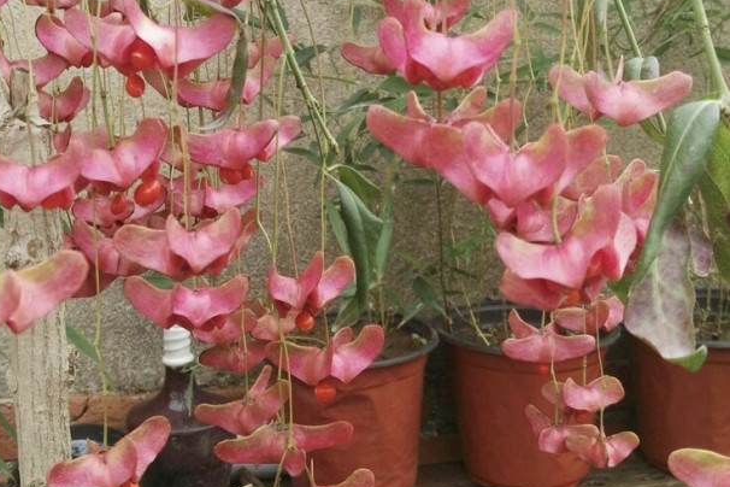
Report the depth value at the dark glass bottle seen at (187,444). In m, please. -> 1.51
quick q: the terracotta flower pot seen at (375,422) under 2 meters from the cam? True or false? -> true
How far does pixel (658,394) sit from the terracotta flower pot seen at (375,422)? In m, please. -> 0.32
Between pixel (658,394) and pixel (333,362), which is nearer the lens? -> pixel (333,362)
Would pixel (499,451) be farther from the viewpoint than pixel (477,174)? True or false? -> true
